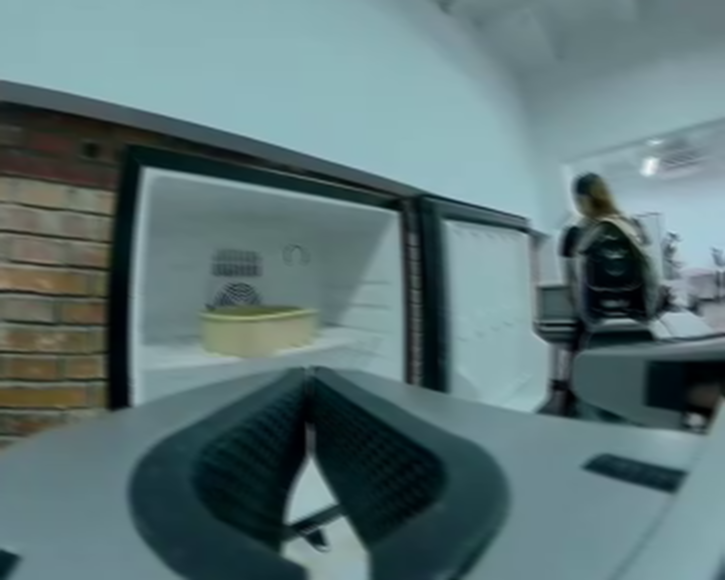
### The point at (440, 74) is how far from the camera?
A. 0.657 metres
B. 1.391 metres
B.

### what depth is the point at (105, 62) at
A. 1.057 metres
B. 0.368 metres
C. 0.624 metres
B.

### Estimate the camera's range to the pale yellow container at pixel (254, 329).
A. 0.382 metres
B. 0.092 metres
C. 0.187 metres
A.

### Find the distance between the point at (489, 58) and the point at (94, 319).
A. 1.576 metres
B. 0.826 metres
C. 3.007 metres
C.

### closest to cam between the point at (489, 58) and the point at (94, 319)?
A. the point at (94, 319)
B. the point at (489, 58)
A.

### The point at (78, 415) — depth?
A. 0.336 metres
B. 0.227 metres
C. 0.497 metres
C.

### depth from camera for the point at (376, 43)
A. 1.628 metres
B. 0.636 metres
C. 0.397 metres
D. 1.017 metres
D.

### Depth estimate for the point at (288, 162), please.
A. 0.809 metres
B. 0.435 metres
A.

